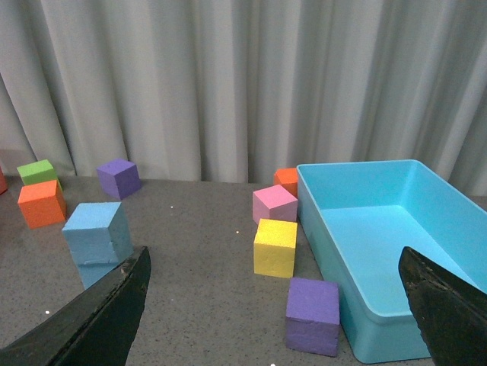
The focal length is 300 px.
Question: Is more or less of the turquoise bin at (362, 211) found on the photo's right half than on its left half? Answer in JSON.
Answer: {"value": "more"}

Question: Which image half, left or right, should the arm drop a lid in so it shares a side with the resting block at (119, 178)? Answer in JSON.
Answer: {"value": "left"}

